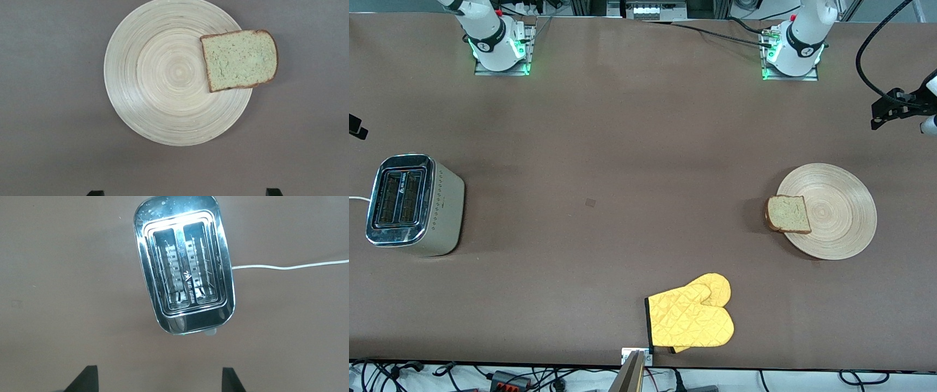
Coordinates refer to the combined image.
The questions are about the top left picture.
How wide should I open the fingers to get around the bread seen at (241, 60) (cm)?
14 cm

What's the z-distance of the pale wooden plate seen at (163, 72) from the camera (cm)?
Roughly 57 cm.

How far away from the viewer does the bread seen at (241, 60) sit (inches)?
That's 20 in.

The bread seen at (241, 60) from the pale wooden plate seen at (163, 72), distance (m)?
That's roughly 0.17 m.

